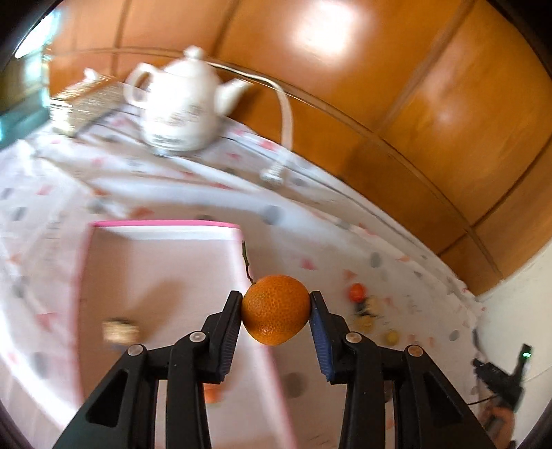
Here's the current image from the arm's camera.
Input: Leaving out the nearer of the white teapot-style kettle and the orange fruit located at (275, 304) to the camera, is the orange fruit located at (275, 304) the one left?
(1) no
(2) yes
Output: (1) no
Input: Sweeping sideways from the photo's centre, which direction gets you to the edge without ever passing the white teapot-style kettle, left or right?
(1) right
(2) left
Output: (1) right
Input: For the white teapot-style kettle and the orange fruit located at (275, 304) to be equally far from the camera by moving only the orange fruit located at (275, 304), should the orange fruit located at (275, 304) go away from the camera or toward the camera?
(1) toward the camera
(2) away from the camera
Output: (2) away from the camera
Input: After turning the picture upside down, would the white teapot-style kettle end up nearer the top edge than the small red tomato located at (357, 292)?
(1) no
(2) yes
Output: (1) no
Input: Should the operator aim the camera further left or right to push the white teapot-style kettle out of the frame sooner?
(1) left
(2) right
Output: (2) right
